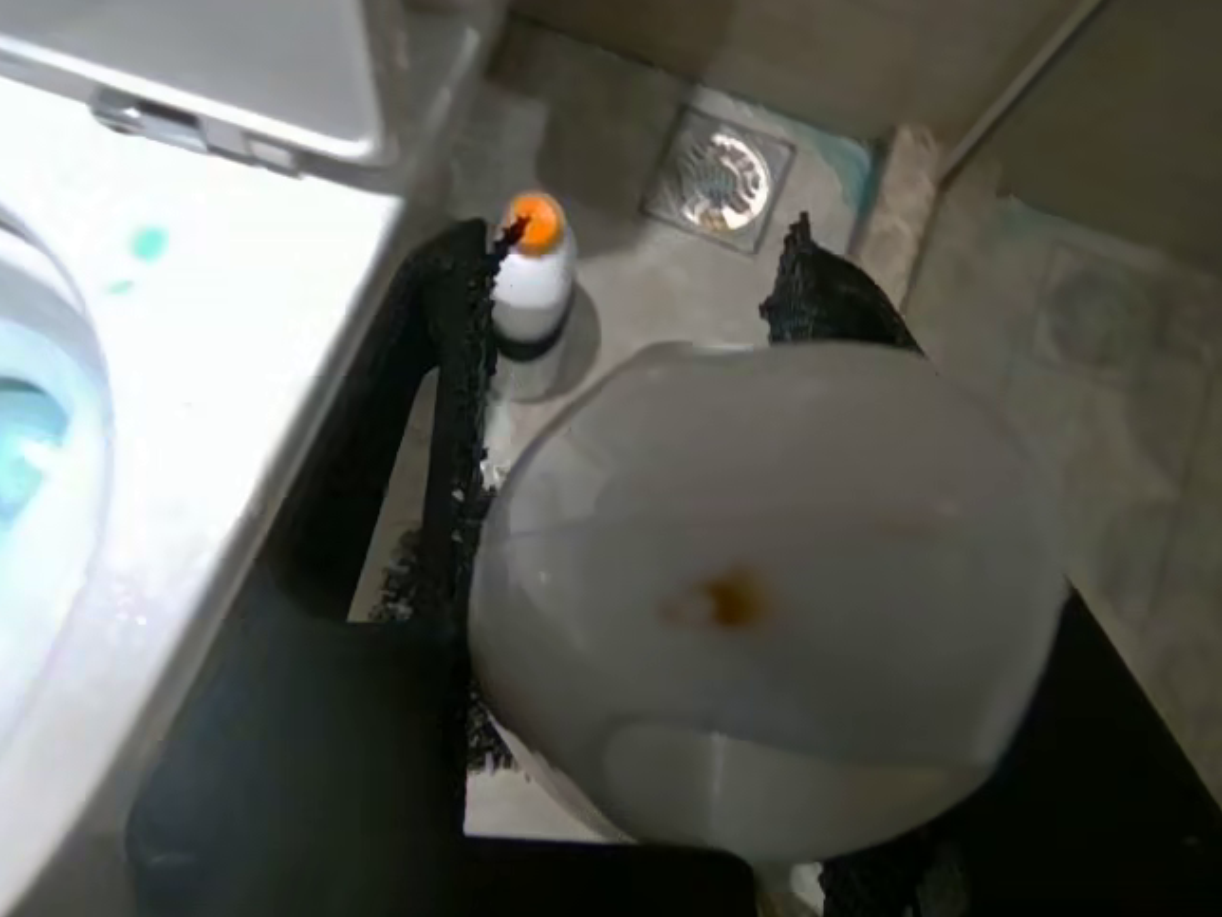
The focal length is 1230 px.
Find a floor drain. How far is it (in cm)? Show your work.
Pixel: (722, 173)
Opposite edges: (660, 159), (775, 200)
Span in the image = √((775 - 660)² + (200 - 159)²) = 122 px
Real span ≈ 9.8 cm
Distance = focal length × real span / span in the image = 1230 × 9.8 / 122 = 98.8 cm
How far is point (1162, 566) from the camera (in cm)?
89.8
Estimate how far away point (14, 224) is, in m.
0.55
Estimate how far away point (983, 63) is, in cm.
84.2
